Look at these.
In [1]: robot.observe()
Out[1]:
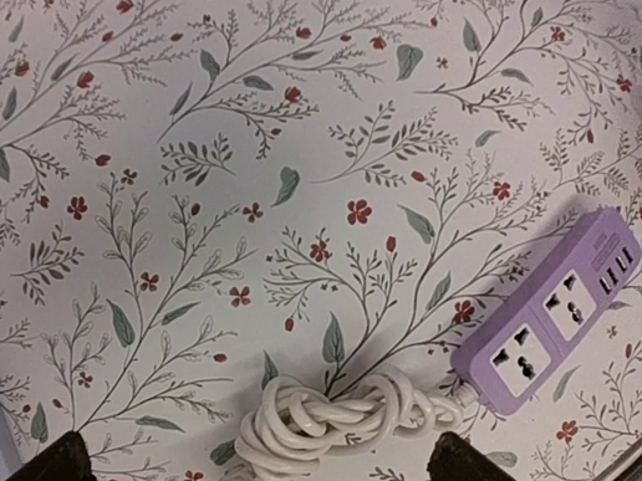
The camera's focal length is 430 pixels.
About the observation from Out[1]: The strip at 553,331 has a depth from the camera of 0.216 metres.
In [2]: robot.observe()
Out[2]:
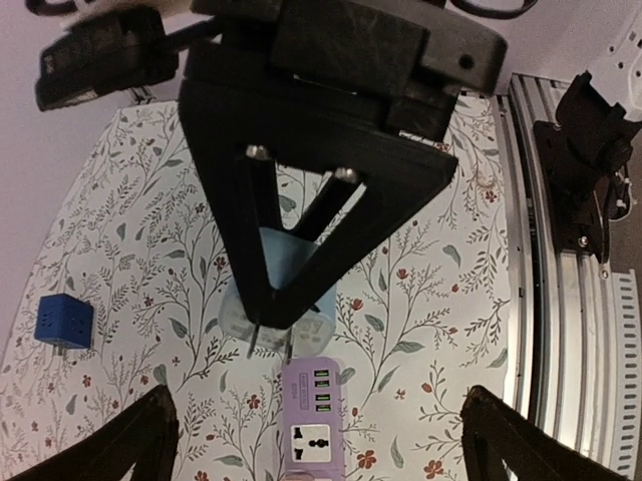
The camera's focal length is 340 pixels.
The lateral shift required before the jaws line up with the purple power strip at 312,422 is 0.005 metres to the left.
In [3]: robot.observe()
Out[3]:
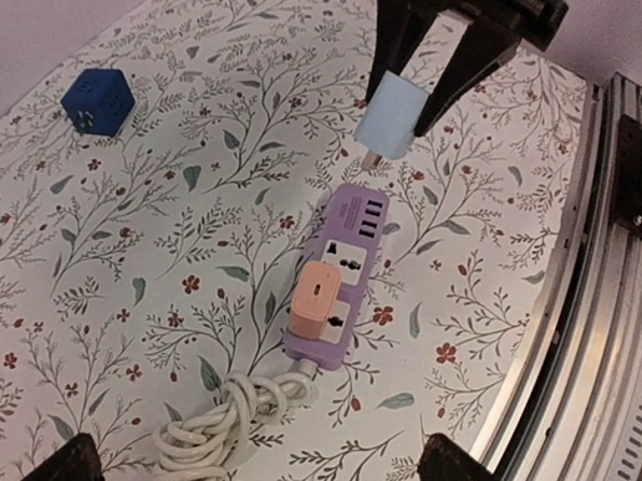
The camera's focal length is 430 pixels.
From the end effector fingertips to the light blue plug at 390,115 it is 0.178 metres.
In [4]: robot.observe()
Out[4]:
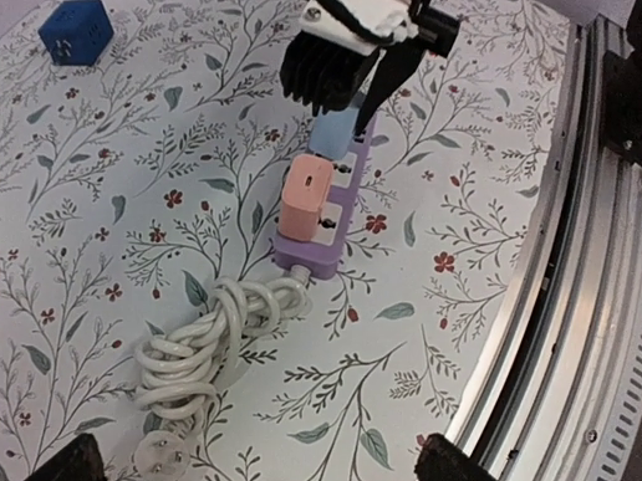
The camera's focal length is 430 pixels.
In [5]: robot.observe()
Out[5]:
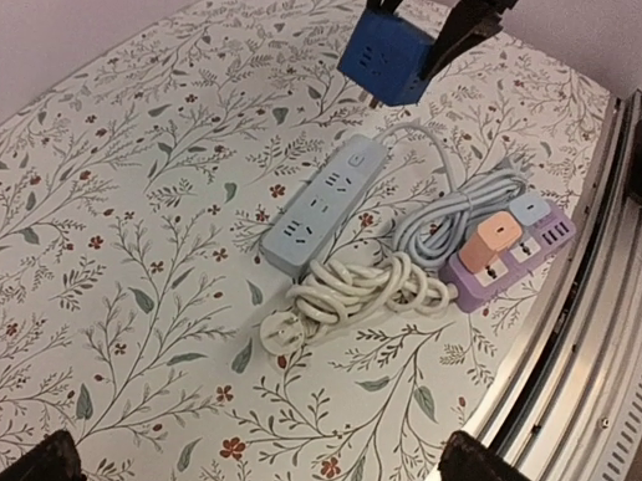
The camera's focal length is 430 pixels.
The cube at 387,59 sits 0.293 metres from the gripper's fingertips.
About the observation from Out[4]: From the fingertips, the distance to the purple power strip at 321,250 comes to 0.210 metres.
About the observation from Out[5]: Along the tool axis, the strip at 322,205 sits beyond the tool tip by 0.307 metres.
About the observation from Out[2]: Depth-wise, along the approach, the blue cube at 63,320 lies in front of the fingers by 0.192 metres.
